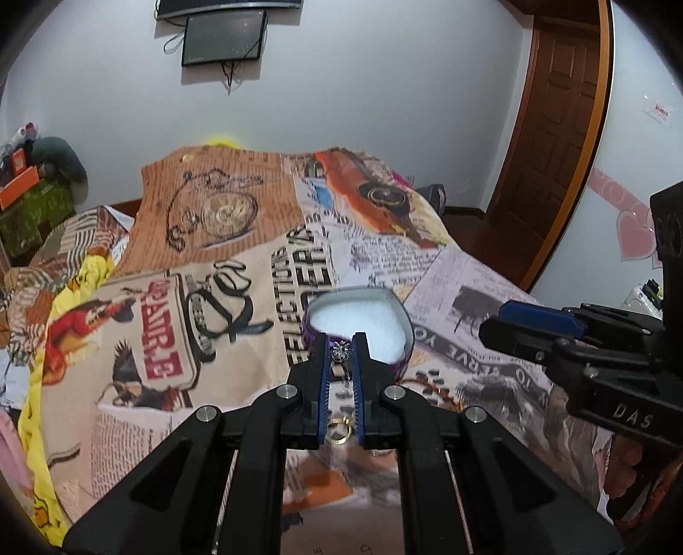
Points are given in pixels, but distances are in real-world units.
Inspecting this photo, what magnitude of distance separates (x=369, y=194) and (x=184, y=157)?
505 millimetres

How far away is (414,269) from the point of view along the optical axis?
1.153 ft

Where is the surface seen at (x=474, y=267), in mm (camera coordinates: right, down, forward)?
(204, -11, 370)

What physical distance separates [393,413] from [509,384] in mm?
185

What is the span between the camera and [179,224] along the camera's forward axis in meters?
0.460

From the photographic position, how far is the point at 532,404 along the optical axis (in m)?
0.177

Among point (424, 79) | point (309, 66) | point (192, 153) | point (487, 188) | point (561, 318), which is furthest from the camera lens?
point (487, 188)

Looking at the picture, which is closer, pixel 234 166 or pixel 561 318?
pixel 561 318

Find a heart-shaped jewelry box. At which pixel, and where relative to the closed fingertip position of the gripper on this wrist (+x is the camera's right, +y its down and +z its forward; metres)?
(358, 324), offset (0.015, 0.010, 0.107)

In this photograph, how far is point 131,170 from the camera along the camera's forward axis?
100.5cm

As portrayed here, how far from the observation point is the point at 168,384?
18.3 centimetres

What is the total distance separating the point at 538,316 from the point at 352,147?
151.6 cm

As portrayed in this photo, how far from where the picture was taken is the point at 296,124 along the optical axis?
1.231 m

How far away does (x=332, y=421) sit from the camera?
0.173m

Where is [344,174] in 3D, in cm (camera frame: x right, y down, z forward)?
(0.6, -29.9, 73.9)

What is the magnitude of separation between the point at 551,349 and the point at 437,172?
1916 mm

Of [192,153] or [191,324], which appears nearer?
[191,324]

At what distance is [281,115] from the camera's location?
116.9 cm

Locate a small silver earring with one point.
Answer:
(341, 350)

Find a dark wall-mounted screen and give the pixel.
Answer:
(222,37)

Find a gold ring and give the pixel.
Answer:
[339,430]

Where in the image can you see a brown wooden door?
(550, 124)
